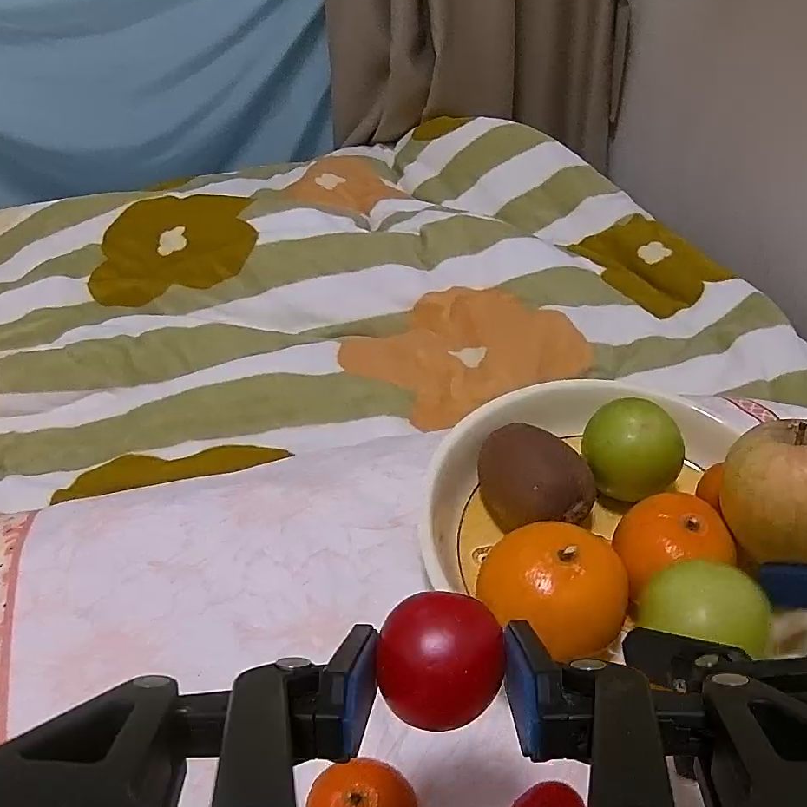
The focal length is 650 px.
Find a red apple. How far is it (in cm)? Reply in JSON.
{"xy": [440, 659], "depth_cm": 13.4}
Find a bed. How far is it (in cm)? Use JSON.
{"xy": [213, 551], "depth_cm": 30.1}
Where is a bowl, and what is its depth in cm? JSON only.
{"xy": [447, 482], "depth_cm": 30.5}
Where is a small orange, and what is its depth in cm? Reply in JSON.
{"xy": [362, 790], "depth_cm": 20.1}
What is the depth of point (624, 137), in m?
1.25
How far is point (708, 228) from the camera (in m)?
1.11
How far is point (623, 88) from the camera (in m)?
1.18
